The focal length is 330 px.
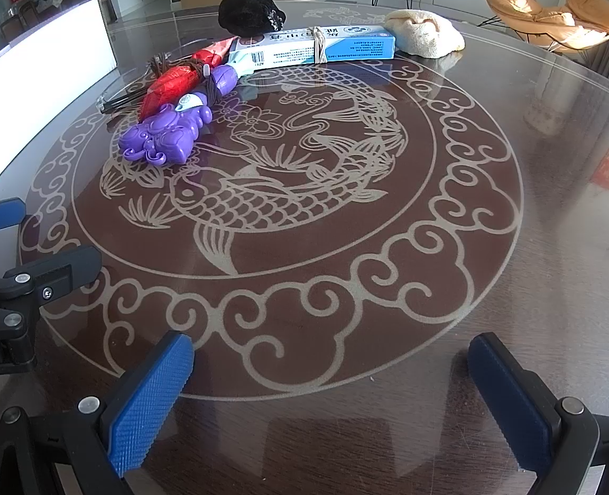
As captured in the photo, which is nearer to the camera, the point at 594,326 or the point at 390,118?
the point at 594,326

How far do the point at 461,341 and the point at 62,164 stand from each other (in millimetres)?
281

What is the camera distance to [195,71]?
8.27 inches

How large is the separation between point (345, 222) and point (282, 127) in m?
0.08

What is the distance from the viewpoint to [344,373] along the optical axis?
0.353 ft

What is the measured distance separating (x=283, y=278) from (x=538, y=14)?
6.085ft

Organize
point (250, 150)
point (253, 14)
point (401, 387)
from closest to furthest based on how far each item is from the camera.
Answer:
point (401, 387) → point (250, 150) → point (253, 14)

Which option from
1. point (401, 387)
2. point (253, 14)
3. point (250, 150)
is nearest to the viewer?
point (401, 387)

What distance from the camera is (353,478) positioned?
3.37 inches

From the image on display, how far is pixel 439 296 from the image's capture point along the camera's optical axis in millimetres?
121

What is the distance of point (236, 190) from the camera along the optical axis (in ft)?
0.53

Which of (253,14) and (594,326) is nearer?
(594,326)

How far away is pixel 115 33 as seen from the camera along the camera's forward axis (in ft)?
1.46

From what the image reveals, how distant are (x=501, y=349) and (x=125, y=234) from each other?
0.565 ft

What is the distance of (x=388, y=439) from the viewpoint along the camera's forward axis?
0.304 feet

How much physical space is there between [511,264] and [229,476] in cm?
14.4

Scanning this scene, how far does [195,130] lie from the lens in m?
0.17

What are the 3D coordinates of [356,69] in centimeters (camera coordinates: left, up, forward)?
(-4.0, 14.6, 23.6)

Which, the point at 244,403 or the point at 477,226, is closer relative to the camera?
the point at 244,403

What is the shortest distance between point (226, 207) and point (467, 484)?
156mm

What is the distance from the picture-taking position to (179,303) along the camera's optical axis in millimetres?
127

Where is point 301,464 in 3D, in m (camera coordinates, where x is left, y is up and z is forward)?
(0.002, -0.071, 0.090)

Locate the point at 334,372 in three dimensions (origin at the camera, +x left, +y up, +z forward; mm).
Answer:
(-10, -44, 108)
